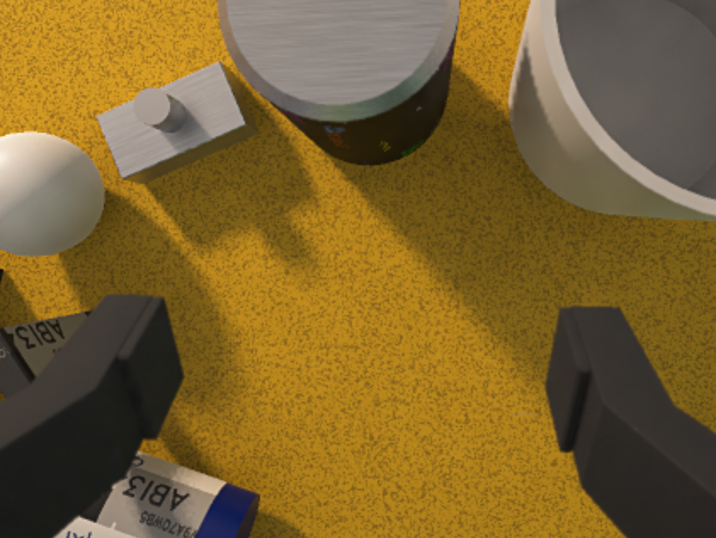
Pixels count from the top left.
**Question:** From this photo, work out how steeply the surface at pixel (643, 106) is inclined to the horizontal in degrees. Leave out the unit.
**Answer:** 0

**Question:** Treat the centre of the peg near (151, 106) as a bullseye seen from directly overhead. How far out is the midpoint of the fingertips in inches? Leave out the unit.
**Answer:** 5.1

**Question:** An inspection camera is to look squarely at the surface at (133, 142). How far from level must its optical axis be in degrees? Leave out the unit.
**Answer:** 90

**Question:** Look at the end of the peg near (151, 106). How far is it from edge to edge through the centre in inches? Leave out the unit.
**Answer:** 0.6

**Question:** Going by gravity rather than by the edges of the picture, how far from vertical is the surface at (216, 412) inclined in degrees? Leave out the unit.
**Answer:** 90

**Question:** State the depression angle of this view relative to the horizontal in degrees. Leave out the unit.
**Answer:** 83

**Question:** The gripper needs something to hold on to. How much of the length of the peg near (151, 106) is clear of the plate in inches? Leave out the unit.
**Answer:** 0.7

